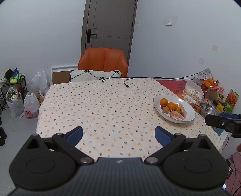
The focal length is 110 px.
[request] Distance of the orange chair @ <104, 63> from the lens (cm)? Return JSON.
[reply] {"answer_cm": 109.0}
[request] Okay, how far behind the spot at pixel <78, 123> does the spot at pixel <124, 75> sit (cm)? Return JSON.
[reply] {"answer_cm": 69.5}
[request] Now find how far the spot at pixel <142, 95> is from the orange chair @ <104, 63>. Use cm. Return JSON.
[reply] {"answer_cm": 68.0}
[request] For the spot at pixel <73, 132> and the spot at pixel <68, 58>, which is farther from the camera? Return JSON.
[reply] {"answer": "spot at pixel <68, 58>"}
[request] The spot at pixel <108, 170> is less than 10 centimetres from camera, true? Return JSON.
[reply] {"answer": true}
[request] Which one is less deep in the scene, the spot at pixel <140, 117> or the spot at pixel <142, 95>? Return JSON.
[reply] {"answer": "spot at pixel <140, 117>"}
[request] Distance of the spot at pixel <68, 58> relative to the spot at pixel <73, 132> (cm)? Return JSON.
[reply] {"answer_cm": 181.2}
